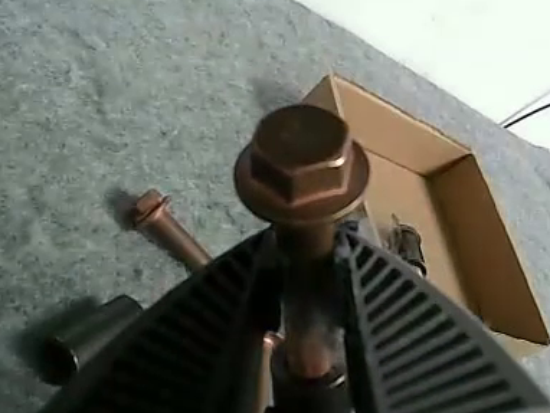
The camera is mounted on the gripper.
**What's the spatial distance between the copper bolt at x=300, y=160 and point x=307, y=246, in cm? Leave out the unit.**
2.1

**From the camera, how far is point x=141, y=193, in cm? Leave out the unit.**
28.4

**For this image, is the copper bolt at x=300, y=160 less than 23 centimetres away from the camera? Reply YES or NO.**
YES

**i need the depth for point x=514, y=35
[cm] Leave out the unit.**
62.9

